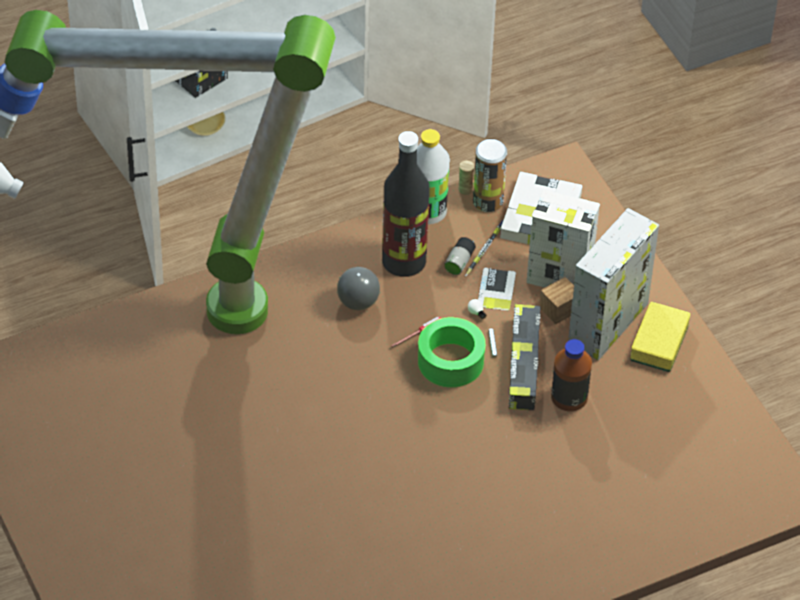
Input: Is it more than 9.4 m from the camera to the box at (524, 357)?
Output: No.
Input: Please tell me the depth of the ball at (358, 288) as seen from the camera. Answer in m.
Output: Around 4.84 m.
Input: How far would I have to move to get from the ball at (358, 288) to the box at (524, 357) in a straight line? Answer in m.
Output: Around 0.30 m.
